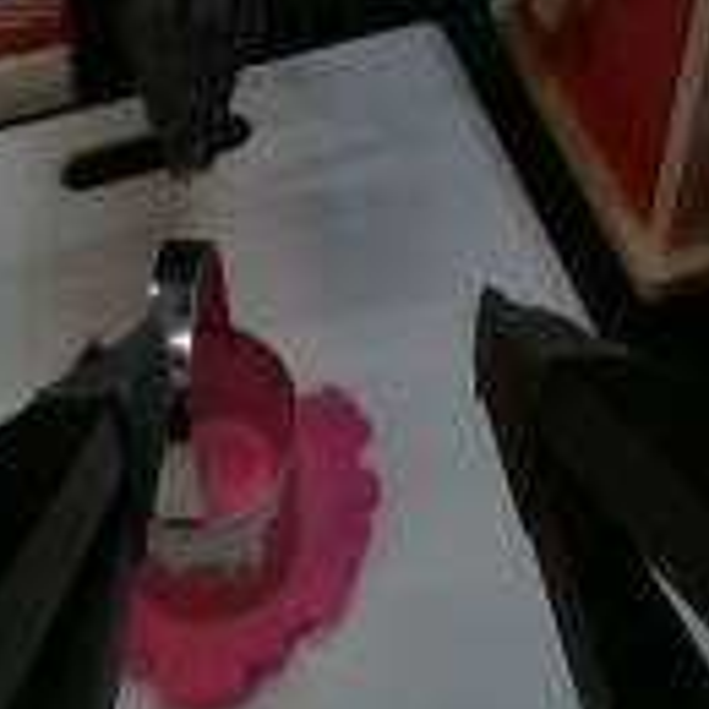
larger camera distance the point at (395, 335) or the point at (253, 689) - The point at (395, 335)
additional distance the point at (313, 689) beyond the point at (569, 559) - 11.8 centimetres
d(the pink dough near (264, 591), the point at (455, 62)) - 22.7 centimetres
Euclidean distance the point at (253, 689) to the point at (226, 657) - 1.0 centimetres
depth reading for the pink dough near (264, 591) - 24.5 centimetres
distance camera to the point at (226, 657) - 24.0 centimetres
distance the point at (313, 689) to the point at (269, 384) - 6.6 centimetres
